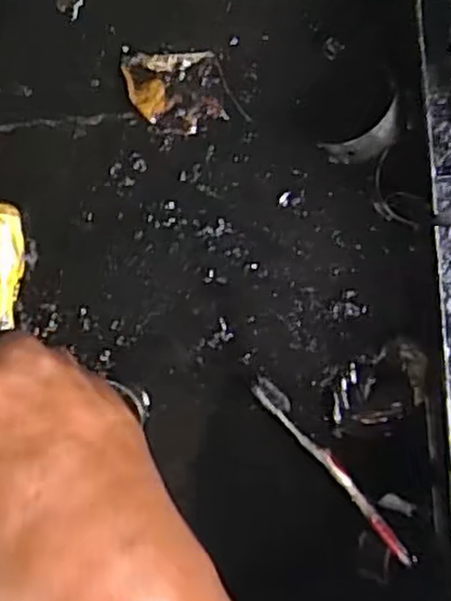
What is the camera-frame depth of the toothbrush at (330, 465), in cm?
53.3
